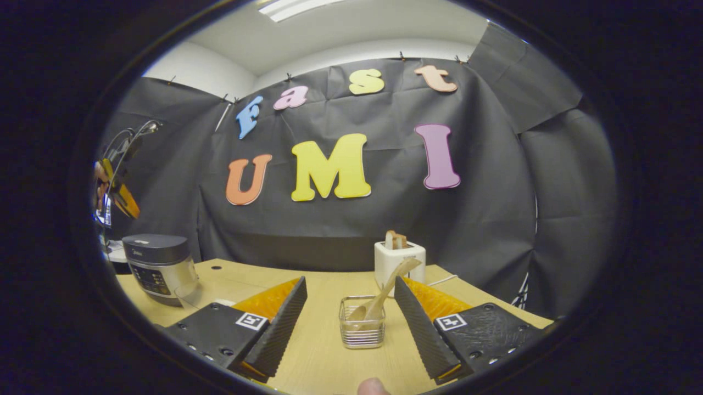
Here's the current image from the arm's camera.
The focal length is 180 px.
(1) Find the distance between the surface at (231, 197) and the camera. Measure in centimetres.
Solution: approx. 89.7 centimetres
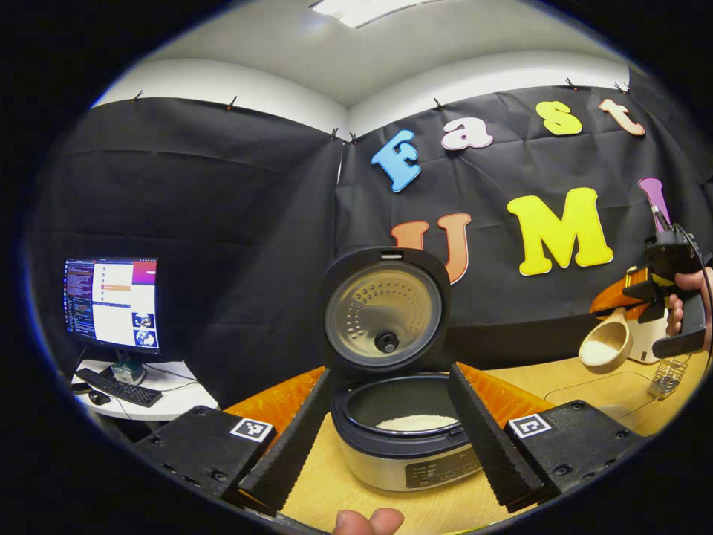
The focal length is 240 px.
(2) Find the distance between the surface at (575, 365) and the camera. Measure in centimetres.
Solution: approx. 38.7 centimetres
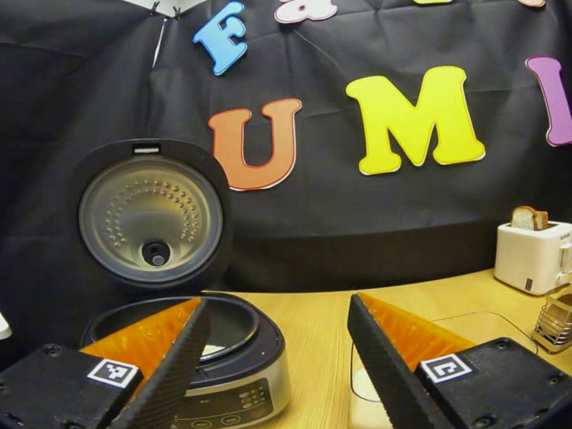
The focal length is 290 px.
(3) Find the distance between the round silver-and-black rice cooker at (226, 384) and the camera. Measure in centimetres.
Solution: approx. 18.7 centimetres
